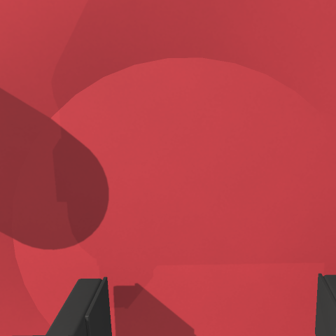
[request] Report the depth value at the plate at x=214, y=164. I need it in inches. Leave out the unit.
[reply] 4.5
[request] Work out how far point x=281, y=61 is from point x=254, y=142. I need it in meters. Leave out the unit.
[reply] 0.022
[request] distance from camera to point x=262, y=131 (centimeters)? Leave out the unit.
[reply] 11.1
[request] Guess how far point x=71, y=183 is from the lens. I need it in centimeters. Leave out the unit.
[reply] 11.9
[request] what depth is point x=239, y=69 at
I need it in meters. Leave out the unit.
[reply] 0.108
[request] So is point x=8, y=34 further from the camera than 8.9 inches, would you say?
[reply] No
